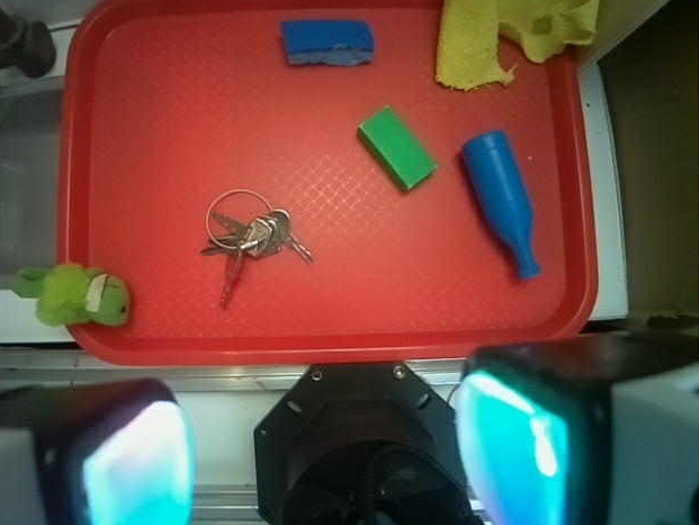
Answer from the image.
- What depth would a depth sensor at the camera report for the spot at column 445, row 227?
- approximately 31.4 cm
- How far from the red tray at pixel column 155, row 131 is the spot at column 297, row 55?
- approximately 13.6 cm
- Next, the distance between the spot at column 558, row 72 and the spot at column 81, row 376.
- approximately 49.3 cm
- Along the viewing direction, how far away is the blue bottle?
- approximately 29.3 cm
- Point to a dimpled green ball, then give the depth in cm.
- not in view
